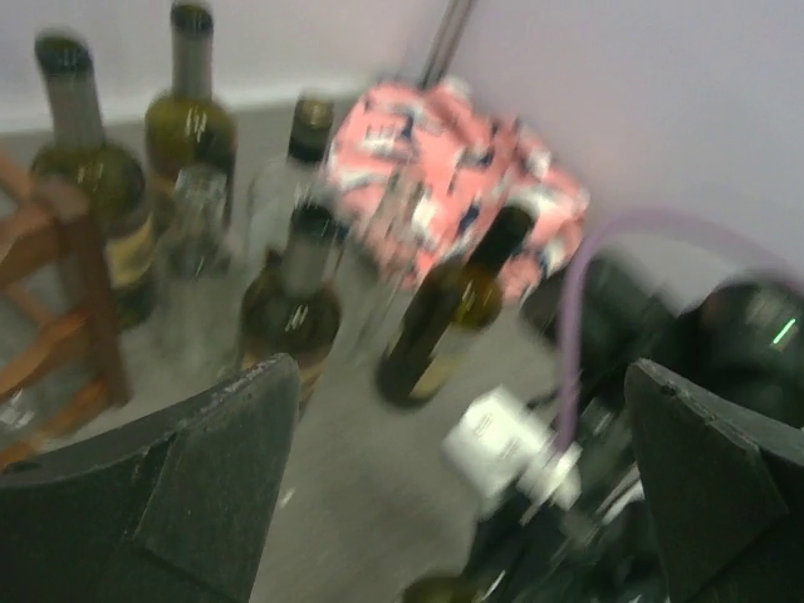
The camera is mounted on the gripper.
**Question:** Which vertical edge of the picture, left or right, is furthest from the wine bottle at (79, 157)?
**Answer:** right

**Question:** If the gripper moved a little to the left in this view, would it get closer to the labelled bottle at (190, 128)?
**Answer:** yes

